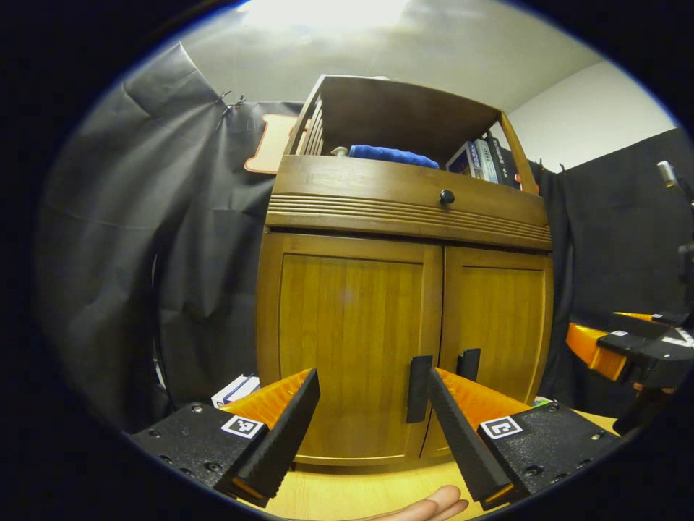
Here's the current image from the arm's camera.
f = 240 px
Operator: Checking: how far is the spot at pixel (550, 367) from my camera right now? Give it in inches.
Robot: 19in
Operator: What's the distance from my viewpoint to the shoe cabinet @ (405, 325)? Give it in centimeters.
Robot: 31cm
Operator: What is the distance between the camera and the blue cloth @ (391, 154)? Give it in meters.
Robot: 0.38m
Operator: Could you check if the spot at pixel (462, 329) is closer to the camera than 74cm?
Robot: Yep
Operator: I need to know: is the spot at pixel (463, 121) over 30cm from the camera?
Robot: Yep
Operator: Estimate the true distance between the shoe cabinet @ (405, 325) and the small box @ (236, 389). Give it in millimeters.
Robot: 353mm
